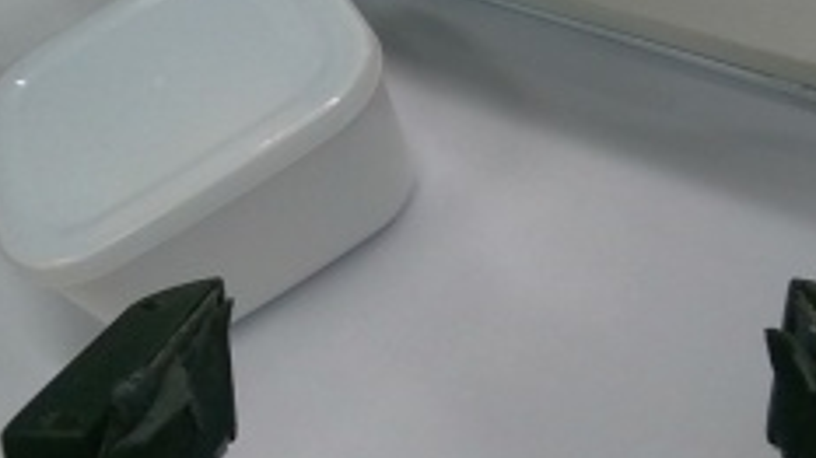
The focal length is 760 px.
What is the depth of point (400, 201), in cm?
25.4
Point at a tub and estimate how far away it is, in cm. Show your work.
Position in the image: (194, 110)
Opposite edges: (15, 261), (374, 36)
Size in pixels = √((374 − 15)² + (261 − 36)²) = 424 px
Actual size ≈ 11.8 cm
Distance from the camera = focal length × actual size / size in pixels = 760 × 11.8 / 424 = 21.2 cm
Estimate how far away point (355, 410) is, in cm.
22.9
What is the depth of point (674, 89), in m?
0.261
